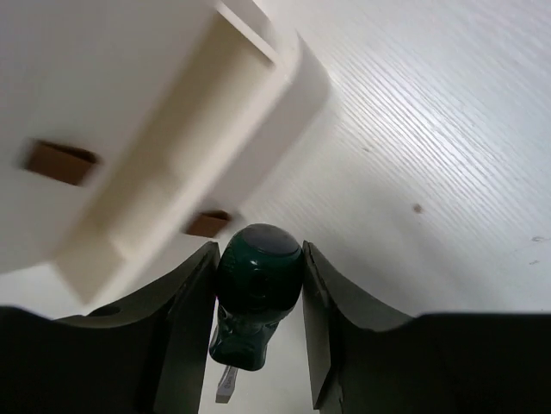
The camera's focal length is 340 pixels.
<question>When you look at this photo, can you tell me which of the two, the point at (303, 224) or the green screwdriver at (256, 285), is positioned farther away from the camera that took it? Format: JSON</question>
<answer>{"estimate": "point at (303, 224)"}</answer>
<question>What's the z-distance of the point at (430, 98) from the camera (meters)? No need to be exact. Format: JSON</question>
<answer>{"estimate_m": 0.23}</answer>
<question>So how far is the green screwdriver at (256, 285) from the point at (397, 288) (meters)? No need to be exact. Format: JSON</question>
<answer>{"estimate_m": 0.17}</answer>
